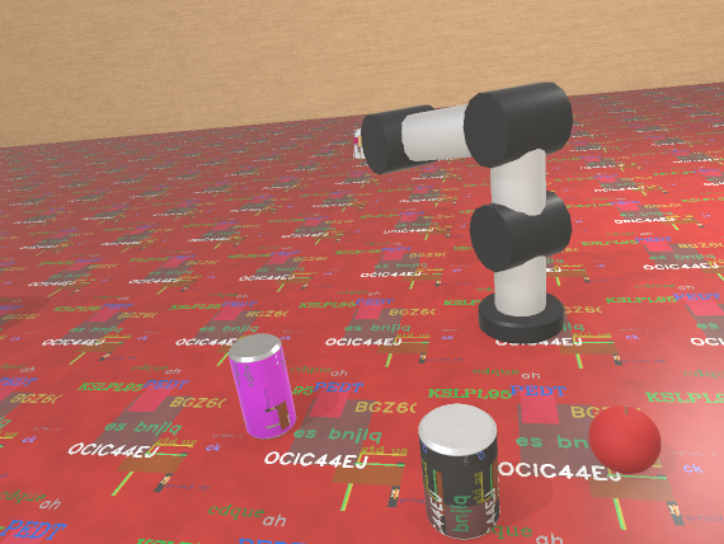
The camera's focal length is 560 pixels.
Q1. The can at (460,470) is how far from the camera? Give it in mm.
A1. The can at (460,470) sits about 499mm away.

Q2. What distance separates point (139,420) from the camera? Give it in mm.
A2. It's 789mm away.

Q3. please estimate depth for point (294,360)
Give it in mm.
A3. Around 888mm.

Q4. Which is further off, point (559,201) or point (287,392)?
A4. Looks like point (559,201).

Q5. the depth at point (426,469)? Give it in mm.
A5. Approximately 525mm.

